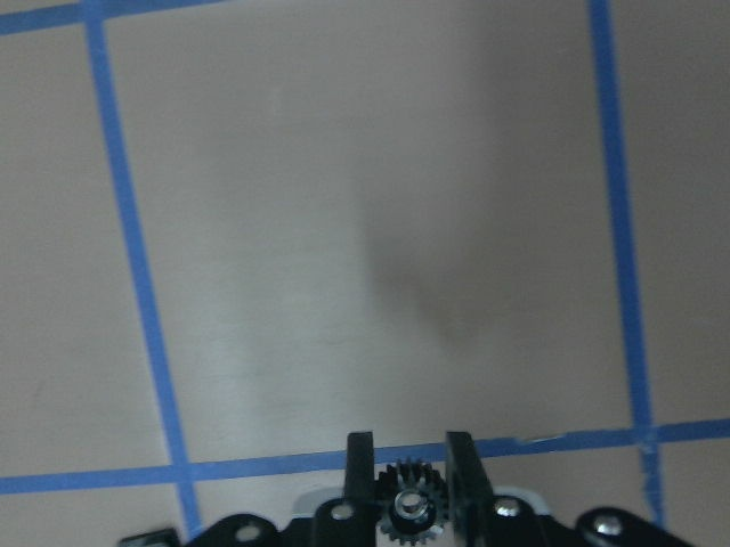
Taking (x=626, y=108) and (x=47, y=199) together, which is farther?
(x=47, y=199)

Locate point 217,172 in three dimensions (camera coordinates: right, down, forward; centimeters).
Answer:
(-7.5, -5.1, 26.3)

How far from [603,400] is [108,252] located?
26.2 cm

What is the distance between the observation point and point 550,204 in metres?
0.256

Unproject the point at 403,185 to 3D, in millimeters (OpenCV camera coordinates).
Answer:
(17, -44, 259)

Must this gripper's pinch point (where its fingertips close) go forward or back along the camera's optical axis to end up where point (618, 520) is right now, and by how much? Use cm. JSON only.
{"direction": "back", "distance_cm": 5.5}

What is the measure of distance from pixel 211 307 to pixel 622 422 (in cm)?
21.6

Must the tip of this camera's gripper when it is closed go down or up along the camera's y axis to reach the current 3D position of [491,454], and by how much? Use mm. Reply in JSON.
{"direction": "down", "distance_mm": 34}

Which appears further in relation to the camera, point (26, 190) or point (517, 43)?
point (26, 190)

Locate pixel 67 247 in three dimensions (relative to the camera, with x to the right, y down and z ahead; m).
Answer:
(-0.154, -0.014, 0.272)

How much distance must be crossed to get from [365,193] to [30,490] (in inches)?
9.61

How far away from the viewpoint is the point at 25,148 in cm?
26.7

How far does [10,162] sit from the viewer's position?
26.9 centimetres

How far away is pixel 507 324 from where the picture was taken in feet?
0.864

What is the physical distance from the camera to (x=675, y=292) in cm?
25.7

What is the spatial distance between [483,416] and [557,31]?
19.0 centimetres

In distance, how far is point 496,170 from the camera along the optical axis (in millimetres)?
256

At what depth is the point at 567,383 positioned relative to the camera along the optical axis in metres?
0.265

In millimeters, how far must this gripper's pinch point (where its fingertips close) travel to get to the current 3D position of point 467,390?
115

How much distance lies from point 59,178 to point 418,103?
18.4 centimetres

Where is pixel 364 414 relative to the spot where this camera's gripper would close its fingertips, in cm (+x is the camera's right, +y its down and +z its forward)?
(-1.4, 1.4, 11.3)

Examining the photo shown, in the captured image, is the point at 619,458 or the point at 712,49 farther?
the point at 619,458

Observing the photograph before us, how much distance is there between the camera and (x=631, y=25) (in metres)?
0.245

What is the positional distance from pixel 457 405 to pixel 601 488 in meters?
0.085

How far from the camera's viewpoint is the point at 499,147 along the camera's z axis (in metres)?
0.254
